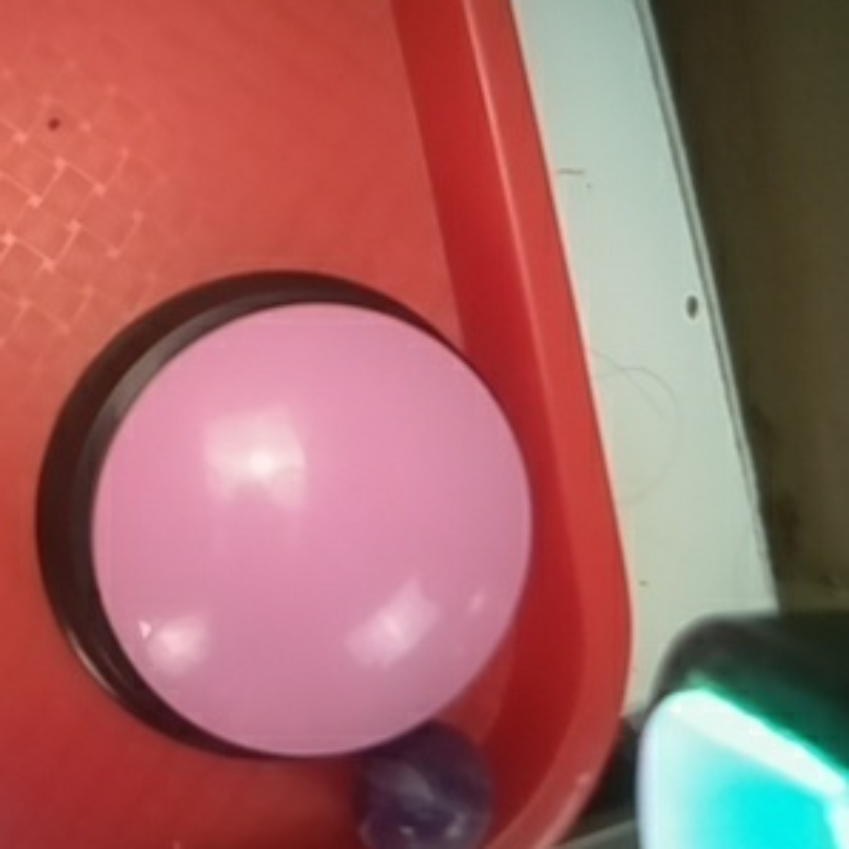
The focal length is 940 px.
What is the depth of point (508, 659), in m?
0.19
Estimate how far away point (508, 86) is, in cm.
17.3
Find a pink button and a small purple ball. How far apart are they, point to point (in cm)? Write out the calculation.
Pink button: at (314, 514), depth ≈ 14.4 cm
Small purple ball: at (428, 787), depth ≈ 16.2 cm
Difference across the image ≈ 5.3 cm
Depth difference = 16.2 - 14.4 = 1.8 cm
Distance = sqrt(difference across the image^2 + depth difference^2) = sqrt(5.3^2 + 1.8^2) = 5.6 cm
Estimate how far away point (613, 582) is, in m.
0.18
